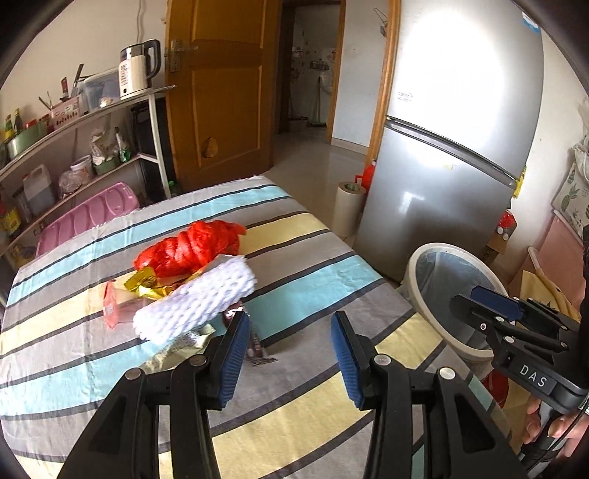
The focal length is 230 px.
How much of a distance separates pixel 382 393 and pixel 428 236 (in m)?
0.778

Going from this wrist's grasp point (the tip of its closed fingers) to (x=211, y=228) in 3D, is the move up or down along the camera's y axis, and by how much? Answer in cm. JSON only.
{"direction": "up", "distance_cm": 6.4}

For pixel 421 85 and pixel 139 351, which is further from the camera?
pixel 421 85

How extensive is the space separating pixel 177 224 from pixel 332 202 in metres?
1.187

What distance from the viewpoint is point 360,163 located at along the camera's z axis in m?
2.002

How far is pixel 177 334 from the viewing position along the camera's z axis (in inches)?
6.16

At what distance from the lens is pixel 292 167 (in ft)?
5.688

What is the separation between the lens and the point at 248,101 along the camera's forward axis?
1.141 metres

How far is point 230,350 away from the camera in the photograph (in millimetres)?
85

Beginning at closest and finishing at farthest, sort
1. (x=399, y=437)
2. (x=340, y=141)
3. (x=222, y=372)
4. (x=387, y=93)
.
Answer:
(x=399, y=437)
(x=222, y=372)
(x=387, y=93)
(x=340, y=141)

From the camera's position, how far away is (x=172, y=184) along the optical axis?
98.7 centimetres

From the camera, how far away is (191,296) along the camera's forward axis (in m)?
0.165

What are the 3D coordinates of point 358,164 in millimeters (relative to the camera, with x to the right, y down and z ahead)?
(634, -898, 1979)

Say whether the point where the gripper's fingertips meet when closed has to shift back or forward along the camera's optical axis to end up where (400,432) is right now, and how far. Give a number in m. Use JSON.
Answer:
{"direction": "back", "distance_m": 0.088}

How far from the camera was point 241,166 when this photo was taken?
4.577 ft

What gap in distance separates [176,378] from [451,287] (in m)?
0.501

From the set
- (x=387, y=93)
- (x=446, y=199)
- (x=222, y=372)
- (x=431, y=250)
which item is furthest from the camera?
(x=387, y=93)

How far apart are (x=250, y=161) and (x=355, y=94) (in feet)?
4.846

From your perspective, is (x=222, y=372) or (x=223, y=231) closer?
(x=222, y=372)

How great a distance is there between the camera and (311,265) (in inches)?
9.95

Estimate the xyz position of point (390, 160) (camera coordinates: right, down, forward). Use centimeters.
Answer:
(31.9, -31.5, 63.5)

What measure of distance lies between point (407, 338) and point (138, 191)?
4.720ft

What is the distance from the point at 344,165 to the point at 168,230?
191.3 centimetres

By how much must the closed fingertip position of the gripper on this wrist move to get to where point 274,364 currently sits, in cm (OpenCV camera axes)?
(-1.4, 5.3, 4.0)

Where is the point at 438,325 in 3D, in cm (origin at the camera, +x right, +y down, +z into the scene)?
(19.2, 8.9, 24.2)

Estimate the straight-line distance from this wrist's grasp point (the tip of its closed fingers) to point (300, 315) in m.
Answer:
0.079

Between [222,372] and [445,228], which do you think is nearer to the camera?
[222,372]
